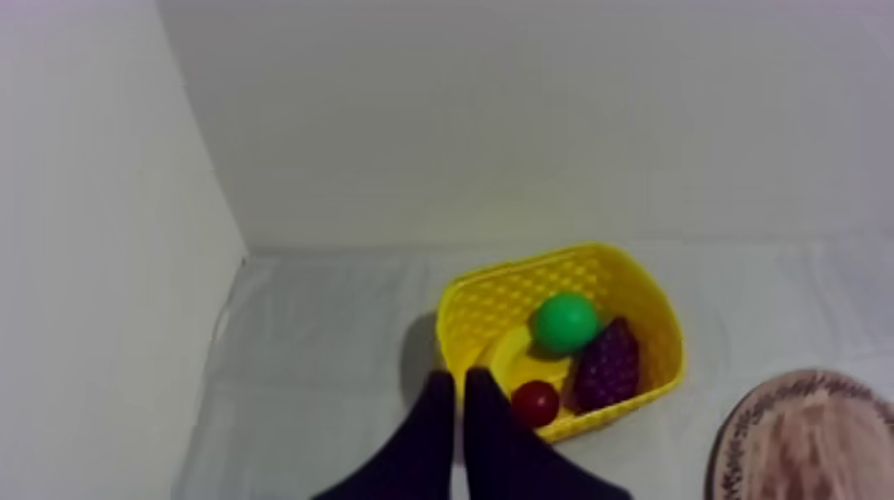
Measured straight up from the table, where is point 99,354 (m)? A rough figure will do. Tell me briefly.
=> It's 0.18 meters up.
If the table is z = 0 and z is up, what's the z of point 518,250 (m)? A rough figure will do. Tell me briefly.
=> Its height is 0.00 meters.
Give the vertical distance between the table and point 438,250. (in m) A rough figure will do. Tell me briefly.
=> Its height is 0.00 meters.
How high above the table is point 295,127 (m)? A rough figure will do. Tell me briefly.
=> Its height is 0.19 meters.
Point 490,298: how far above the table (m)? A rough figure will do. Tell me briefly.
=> Its height is 0.07 meters.
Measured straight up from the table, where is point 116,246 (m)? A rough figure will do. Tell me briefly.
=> Its height is 0.22 meters.
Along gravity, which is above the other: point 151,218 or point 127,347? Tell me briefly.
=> Point 151,218 is higher.
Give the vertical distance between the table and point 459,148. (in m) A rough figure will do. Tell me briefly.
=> Its height is 0.15 meters.
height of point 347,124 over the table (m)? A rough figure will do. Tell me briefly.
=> It's 0.19 meters up.
